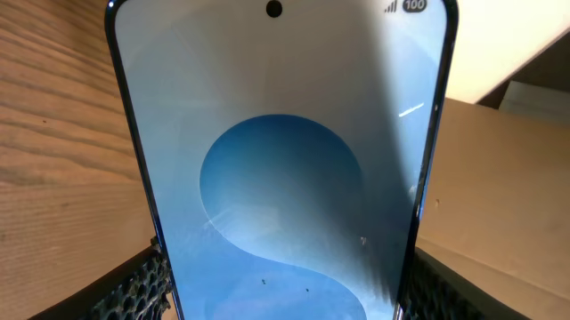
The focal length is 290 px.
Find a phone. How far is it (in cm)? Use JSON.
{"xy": [281, 92], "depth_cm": 6.9}
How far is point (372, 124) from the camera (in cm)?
6.9
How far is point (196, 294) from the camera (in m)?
0.095
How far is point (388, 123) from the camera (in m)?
0.068
